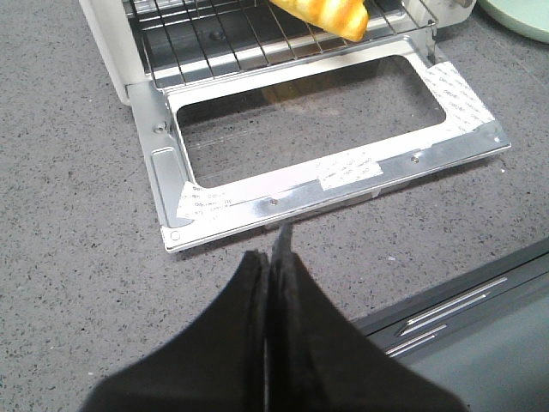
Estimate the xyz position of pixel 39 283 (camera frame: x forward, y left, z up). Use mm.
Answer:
(312, 174, -71)

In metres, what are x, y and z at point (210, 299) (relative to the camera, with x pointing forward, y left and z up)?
(0.306, 0.047, -0.082)

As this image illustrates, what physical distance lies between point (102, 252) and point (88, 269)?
0.049 ft

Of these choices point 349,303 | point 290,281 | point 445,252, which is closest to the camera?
point 290,281

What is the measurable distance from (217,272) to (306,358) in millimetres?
257

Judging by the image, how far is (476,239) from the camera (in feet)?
1.097

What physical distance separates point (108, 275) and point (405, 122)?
291 mm

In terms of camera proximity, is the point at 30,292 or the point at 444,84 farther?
the point at 444,84

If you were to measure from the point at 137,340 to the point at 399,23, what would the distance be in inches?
14.31

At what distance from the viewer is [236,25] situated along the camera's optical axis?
40.8cm

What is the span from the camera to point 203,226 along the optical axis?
0.982 feet

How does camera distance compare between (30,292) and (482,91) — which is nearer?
(30,292)

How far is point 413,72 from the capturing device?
1.285 feet

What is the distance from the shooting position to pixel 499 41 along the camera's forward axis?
463 millimetres

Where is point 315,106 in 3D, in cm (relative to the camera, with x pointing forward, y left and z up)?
(40.9, -3.9, 7.8)

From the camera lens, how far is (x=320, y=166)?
0.329 metres

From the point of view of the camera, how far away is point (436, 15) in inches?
16.40

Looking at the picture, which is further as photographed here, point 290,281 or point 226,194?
point 226,194

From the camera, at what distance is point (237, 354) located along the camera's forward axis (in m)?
0.068

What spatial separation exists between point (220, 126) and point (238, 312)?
324 mm

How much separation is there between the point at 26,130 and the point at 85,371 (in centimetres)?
23.1

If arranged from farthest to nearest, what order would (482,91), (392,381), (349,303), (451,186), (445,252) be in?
(482,91) → (451,186) → (445,252) → (349,303) → (392,381)

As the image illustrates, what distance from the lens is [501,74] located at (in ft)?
1.431
